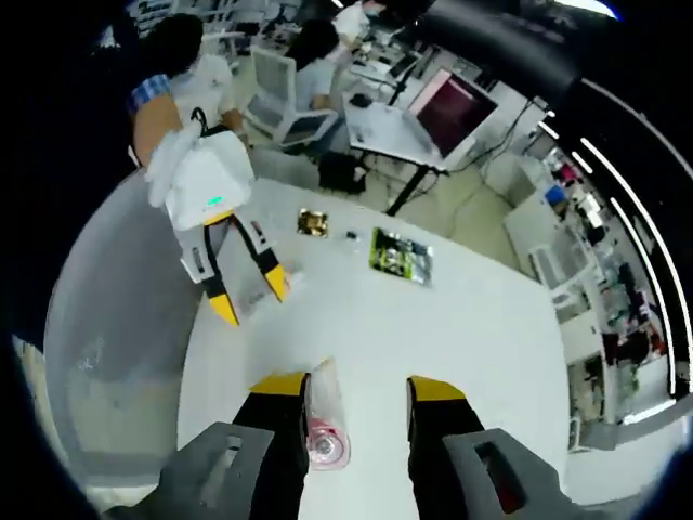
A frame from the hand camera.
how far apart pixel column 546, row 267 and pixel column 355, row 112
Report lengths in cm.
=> 181.5 centimetres
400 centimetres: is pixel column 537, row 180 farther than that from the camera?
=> No
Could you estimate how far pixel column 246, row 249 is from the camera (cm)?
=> 36.7 centimetres
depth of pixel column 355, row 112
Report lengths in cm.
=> 54.3 centimetres
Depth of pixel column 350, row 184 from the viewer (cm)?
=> 155.0 centimetres
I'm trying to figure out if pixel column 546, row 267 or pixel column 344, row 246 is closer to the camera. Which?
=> Pixel column 344, row 246
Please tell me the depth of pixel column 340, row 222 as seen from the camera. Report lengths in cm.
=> 48.2 centimetres
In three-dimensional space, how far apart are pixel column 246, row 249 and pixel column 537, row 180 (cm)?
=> 322.4 centimetres
